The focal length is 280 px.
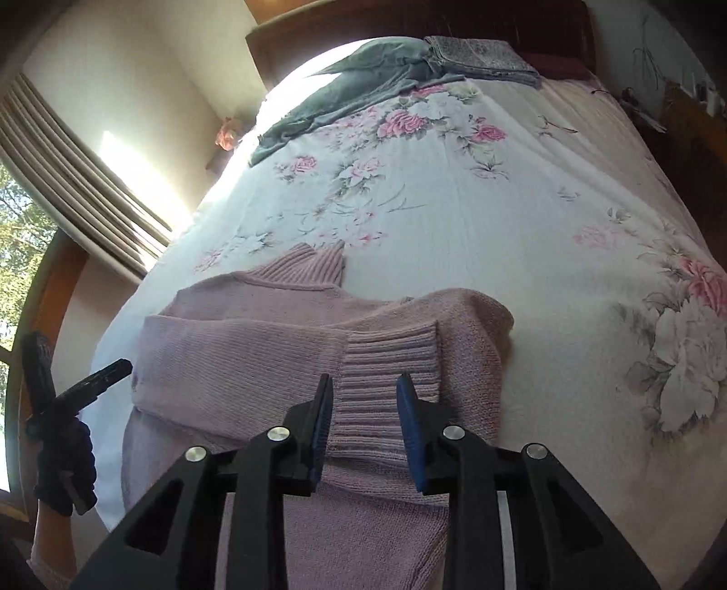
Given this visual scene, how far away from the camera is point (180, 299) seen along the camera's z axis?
0.349 meters

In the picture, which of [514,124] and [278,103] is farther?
[278,103]

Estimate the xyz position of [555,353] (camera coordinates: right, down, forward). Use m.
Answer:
(0.139, 0.032, 0.167)

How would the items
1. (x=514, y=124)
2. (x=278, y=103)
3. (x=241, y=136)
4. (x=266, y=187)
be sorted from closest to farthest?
(x=514, y=124) → (x=266, y=187) → (x=278, y=103) → (x=241, y=136)

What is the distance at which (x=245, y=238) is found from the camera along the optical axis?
1.832 ft

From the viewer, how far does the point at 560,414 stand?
5.50 inches

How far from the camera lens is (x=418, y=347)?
0.564 feet

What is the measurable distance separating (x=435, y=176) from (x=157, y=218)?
1.237m

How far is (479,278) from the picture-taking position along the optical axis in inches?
13.01

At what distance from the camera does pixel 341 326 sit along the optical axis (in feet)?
0.750

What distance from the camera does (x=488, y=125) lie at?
1.775ft

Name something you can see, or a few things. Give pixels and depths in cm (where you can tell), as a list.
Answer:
- folded patterned cloth (481, 54)
- sweater (255, 358): 23.5 cm

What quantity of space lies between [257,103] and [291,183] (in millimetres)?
1240

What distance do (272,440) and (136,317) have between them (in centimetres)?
64.7

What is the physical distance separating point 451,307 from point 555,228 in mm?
297

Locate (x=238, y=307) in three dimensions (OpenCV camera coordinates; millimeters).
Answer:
(-147, -3, 304)

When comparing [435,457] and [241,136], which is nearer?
[435,457]

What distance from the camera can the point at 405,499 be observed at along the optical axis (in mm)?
142
